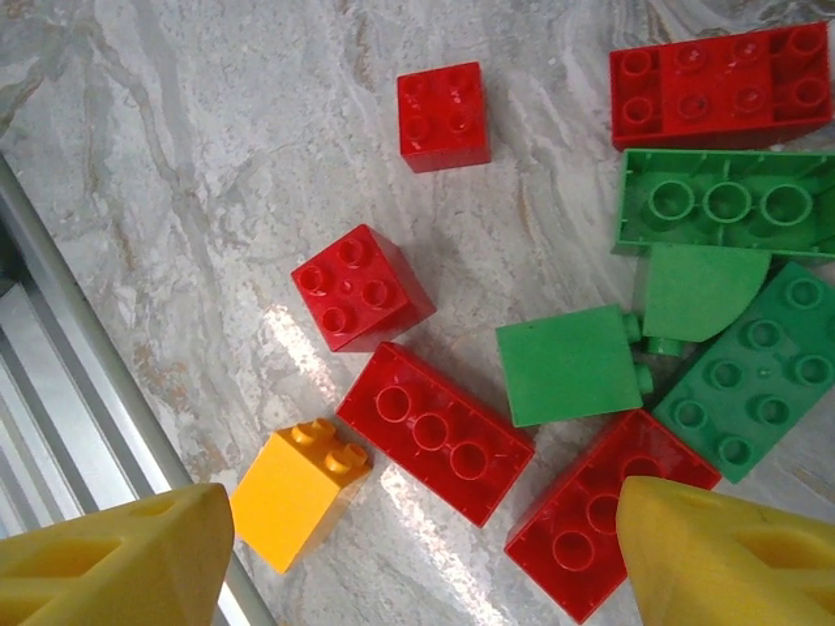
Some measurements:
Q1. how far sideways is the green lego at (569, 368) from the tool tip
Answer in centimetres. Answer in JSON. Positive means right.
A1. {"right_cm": 4.5}

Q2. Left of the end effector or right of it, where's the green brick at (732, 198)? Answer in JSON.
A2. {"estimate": "right"}

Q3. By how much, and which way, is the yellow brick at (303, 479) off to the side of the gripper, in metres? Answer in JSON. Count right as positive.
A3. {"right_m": -0.040}

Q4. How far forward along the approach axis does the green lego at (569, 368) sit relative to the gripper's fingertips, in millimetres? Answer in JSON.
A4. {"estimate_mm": 64}

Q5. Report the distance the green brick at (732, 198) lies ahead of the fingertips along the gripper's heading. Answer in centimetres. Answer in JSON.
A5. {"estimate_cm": 9.0}

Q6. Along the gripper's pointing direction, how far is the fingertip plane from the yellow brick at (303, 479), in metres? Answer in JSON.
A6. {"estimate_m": 0.064}

